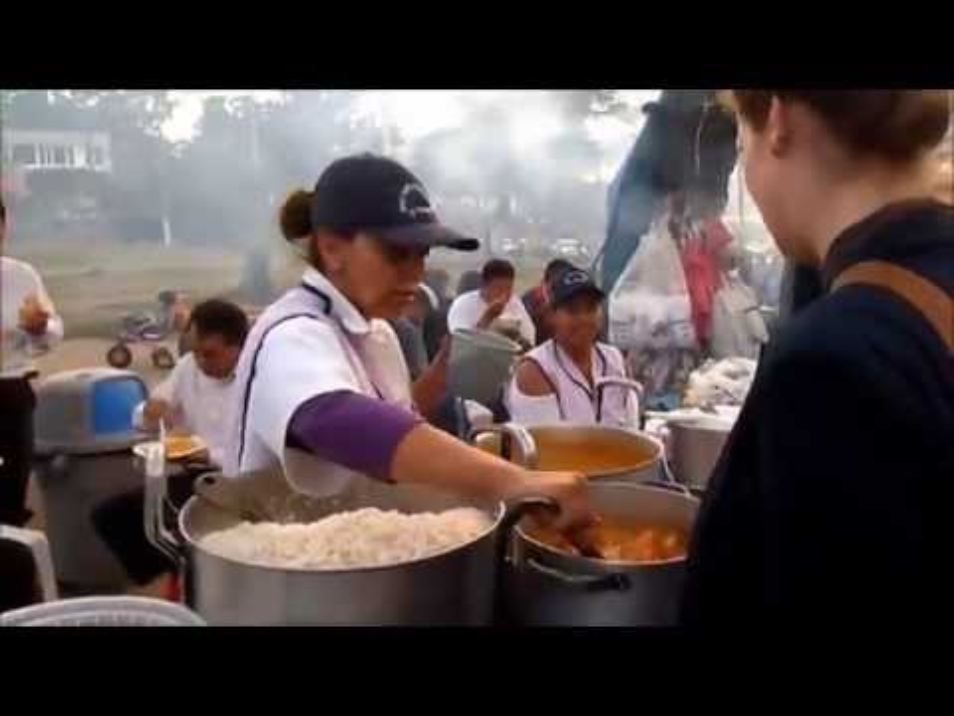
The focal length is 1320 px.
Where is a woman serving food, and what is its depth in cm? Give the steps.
Location: (354, 355)
Opposite edges: (318, 179), (390, 478)
Size in pixels = sqrt((390 - 318)^2 + (478 - 179)^2) = 308 px
Actual size: about 52.1 cm
Distance = focal length * actual size / size in pixels = 1320 * 52.1 / 308 = 223.3 cm
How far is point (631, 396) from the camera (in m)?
3.42
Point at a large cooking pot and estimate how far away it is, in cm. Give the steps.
Location: (322, 591)
Opposite edges: (148, 532), (493, 583)
Size in pixels = sqrt((493 - 148)^2 + (583 - 532)^2) = 349 px
Actual size: about 46.6 cm
Distance = focal length * actual size / size in pixels = 1320 * 46.6 / 349 = 176.3 cm
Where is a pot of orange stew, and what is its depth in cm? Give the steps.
Location: (607, 579)
Opposite edges: (505, 599), (694, 520)
Size in pixels = sqrt((694 - 505)^2 + (599 - 520)^2) = 205 px
Actual size: about 29.4 cm
Distance = focal length * actual size / size in pixels = 1320 * 29.4 / 205 = 189.3 cm
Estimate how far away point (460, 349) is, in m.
2.98
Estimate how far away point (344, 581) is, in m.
1.70
